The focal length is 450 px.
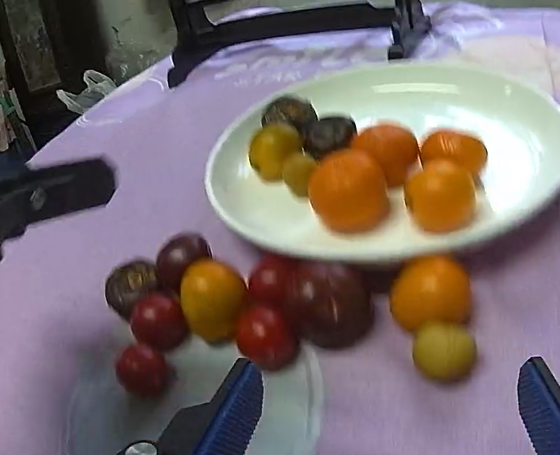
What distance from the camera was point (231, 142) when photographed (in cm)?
34.7

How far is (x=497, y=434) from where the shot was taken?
0.151 m

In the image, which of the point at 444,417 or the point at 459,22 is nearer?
the point at 444,417

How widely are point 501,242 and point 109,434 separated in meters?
0.244

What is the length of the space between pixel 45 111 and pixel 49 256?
165.4 centimetres

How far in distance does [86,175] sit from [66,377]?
16.7cm

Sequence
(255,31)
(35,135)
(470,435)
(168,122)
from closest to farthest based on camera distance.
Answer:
(470,435) → (168,122) → (255,31) → (35,135)

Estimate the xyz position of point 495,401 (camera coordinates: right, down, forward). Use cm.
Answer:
(8.8, 7.5, 16.2)

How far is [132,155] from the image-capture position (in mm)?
468

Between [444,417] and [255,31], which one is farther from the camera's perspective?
[255,31]

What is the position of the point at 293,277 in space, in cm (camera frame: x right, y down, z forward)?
(0.6, 2.4, 21.4)

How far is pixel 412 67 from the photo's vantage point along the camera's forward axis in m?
0.377

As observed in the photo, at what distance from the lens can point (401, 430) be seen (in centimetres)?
16.9

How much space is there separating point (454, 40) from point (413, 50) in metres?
0.051

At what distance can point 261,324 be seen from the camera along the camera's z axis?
209 millimetres

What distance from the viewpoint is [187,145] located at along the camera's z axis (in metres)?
0.442

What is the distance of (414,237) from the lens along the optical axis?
24.4cm

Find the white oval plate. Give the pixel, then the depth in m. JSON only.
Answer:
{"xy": [534, 112], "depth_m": 0.285}
